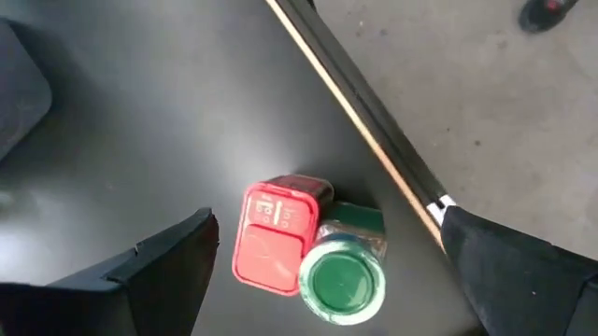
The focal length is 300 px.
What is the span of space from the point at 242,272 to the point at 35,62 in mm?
323

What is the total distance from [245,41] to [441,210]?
0.214 meters

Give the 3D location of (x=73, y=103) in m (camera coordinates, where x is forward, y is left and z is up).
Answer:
(0.306, 0.234, 0.070)

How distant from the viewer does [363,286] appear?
14.8 centimetres

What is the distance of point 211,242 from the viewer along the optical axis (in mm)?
96

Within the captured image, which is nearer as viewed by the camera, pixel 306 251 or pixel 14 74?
pixel 306 251

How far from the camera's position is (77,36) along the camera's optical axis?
0.983ft

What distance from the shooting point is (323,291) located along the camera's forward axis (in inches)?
6.05

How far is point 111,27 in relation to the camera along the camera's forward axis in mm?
290

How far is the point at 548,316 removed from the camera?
0.064 m

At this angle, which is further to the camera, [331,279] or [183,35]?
[183,35]

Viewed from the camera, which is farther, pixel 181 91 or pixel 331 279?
pixel 181 91

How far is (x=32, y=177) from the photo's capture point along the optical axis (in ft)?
1.064

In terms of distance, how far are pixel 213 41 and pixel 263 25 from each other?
0.159ft

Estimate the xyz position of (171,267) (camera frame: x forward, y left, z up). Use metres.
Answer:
(0.073, 0.032, -0.023)

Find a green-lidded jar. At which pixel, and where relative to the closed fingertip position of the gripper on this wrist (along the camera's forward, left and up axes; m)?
(343, 279), offset (0.041, -0.011, -0.035)

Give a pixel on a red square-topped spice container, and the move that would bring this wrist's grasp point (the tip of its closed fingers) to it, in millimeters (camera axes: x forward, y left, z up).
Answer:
[276,245], offset (74, 26, -26)

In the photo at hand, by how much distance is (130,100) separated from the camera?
0.957ft

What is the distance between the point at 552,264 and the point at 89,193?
0.367 metres
